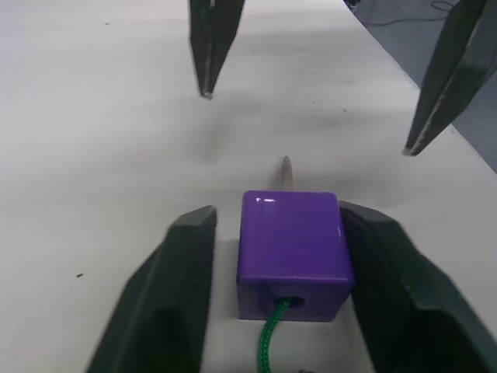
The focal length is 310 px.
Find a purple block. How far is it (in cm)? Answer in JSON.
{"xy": [291, 249], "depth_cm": 7.9}
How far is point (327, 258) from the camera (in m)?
0.077
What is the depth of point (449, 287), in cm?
6.1
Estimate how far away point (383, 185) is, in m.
0.129
